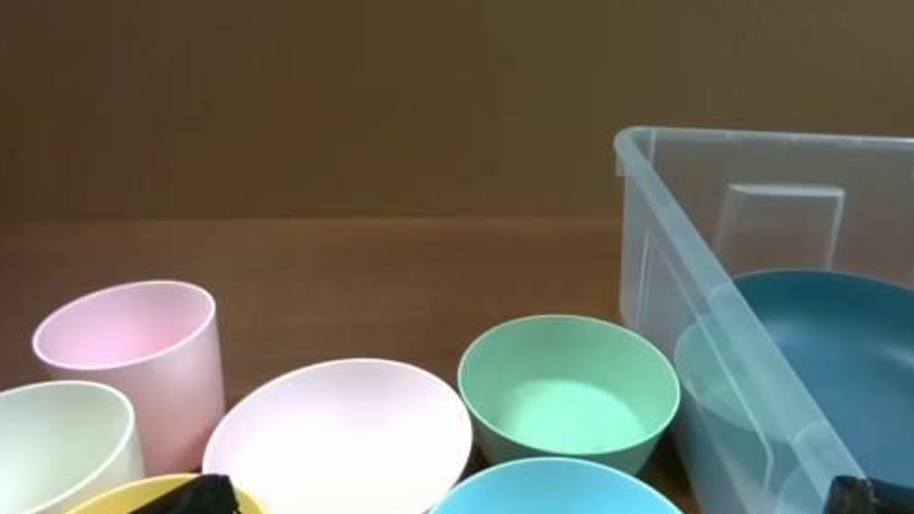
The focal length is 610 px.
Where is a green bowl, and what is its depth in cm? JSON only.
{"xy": [571, 391], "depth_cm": 38.3}
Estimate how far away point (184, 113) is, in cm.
53.4
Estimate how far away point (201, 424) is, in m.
0.307
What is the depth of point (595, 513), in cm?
27.3
